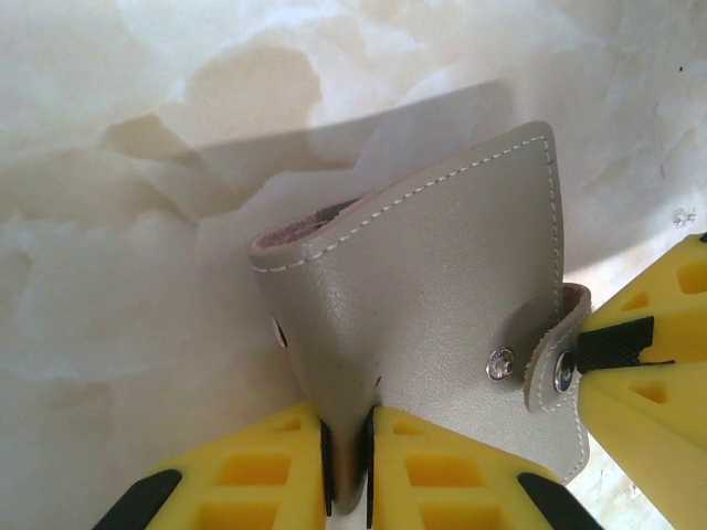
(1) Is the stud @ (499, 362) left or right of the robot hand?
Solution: Right, as far as I can tell.
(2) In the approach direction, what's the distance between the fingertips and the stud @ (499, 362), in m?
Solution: 0.012 m in the pointing direction.
